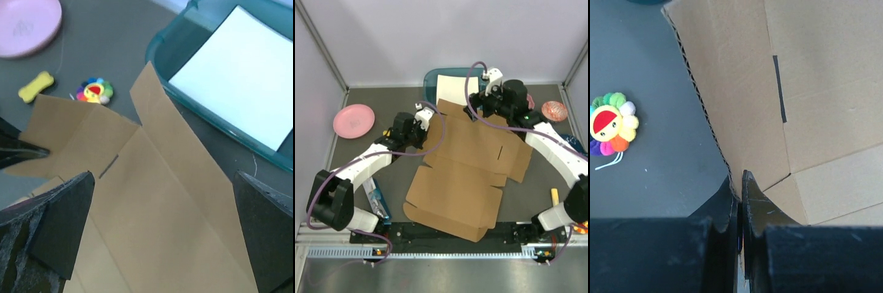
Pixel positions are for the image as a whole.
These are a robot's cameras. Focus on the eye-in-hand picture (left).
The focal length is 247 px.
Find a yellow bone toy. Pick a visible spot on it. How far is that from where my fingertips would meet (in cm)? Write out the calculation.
Where the fingertips would meet: at (163, 177), depth ≈ 14.9 cm
Yellow bone toy: at (36, 86), depth ≈ 48.5 cm
Forward = object depth - fingertip depth = 48.5 - 14.9 = 33.6 cm
Right of the fingertips ≈ -26.2 cm
Down from the fingertips ≈ -13.6 cm
Straight-line distance = √(forward² + right² + down²) = √(33.6² + (-26.2)² + (-13.6)²) = 44.7 cm
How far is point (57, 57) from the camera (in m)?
0.531
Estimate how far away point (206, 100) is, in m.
0.412
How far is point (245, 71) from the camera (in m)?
0.428
